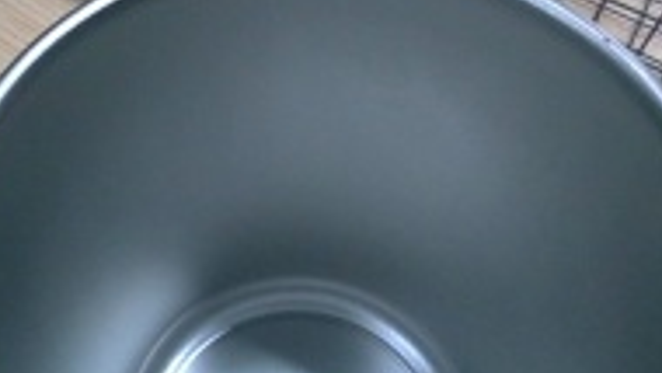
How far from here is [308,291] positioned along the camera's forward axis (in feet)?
0.41

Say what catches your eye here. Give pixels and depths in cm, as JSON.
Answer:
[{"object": "steel cup", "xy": [339, 305], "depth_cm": 12.4}]

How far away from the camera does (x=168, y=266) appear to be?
11.0 cm

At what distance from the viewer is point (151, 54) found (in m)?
0.09

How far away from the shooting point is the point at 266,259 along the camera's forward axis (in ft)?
0.39

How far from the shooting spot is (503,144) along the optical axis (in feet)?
0.33

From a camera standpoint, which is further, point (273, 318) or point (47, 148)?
point (273, 318)

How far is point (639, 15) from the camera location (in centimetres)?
24.5

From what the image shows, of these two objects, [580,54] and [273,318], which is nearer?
[580,54]

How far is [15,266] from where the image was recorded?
3.33 inches

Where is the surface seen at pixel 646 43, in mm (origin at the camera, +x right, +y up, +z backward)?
(94, 43, -237)

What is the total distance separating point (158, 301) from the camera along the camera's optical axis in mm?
111

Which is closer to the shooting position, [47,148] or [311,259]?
[47,148]

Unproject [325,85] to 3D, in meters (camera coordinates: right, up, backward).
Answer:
(-0.001, 0.014, -0.104)

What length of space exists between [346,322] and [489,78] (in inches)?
1.86

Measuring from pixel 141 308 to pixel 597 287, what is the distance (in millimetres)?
61

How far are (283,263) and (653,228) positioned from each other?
55 millimetres
